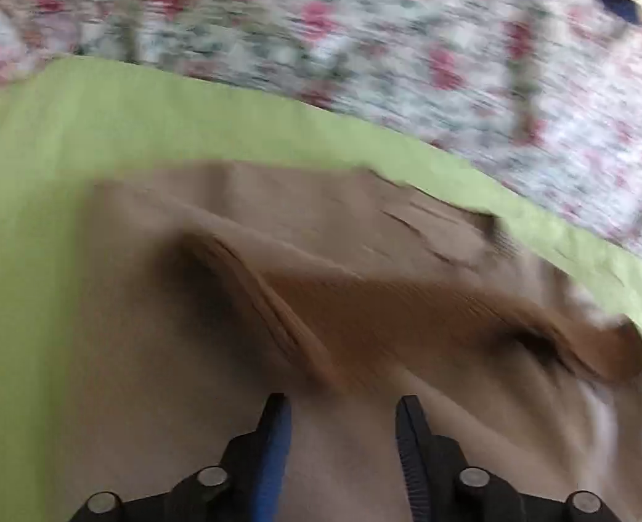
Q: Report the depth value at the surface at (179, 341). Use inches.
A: That's 6.1 in.
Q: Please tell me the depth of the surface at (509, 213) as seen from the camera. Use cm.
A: Somewhere near 41.0 cm.
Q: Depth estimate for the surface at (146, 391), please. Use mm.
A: Roughly 136 mm from the viewpoint.
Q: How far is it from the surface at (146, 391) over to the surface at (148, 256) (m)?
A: ~0.065 m
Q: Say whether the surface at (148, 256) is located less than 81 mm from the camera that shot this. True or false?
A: False
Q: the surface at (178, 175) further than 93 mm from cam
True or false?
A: True
